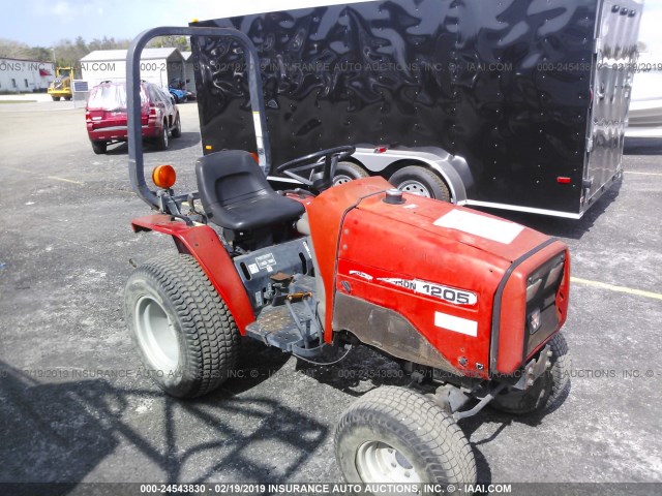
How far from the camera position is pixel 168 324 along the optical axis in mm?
3508

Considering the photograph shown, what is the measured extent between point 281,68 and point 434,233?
17.8 ft

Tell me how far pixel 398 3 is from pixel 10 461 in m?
5.51

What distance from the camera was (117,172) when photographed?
1052 cm

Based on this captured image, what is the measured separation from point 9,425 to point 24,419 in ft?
0.26

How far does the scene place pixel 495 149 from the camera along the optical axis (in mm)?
5945

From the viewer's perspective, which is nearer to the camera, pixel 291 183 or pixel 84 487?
pixel 84 487

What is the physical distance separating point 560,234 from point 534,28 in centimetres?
220

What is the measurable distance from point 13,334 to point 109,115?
933 centimetres

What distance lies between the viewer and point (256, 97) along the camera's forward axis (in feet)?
13.1

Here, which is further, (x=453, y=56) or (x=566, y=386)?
(x=453, y=56)

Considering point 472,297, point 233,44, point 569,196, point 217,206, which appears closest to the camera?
point 472,297

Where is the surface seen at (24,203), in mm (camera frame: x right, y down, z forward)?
(-4434, -651, 8148)

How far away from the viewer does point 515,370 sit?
234 centimetres

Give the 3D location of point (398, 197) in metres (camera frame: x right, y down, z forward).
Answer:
(0.33, -0.25, 2.77)

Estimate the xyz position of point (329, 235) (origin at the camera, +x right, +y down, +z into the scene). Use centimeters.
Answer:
(-1, -6, 274)

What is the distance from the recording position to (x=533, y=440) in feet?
9.61

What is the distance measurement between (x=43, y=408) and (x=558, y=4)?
17.4 feet

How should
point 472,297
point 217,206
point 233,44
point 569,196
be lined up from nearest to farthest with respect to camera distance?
point 472,297 → point 217,206 → point 569,196 → point 233,44

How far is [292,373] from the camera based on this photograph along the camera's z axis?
356cm

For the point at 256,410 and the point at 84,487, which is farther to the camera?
the point at 256,410

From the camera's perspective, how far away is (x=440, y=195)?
6.14 meters

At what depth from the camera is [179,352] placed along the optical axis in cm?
312
